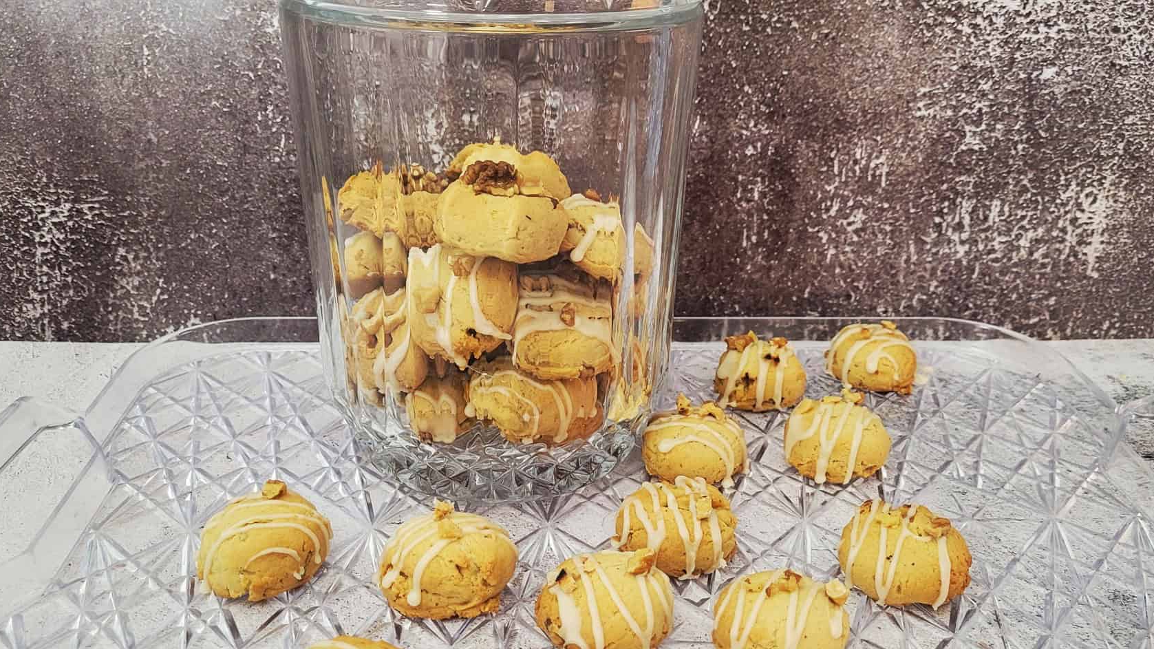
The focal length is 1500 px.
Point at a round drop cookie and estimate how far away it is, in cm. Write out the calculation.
Location: (446, 565)
Edge pixels: (379, 577), (517, 552)
Apparent size = √((517 − 379)² + (577 − 552)²) = 140 px
Real size ≈ 4.4 cm
Depth = focal length × real size / apparent size = 1500 × 4.4 / 140 = 47.1 cm
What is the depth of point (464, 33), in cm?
47.5
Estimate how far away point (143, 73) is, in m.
0.627
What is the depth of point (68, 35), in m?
0.619
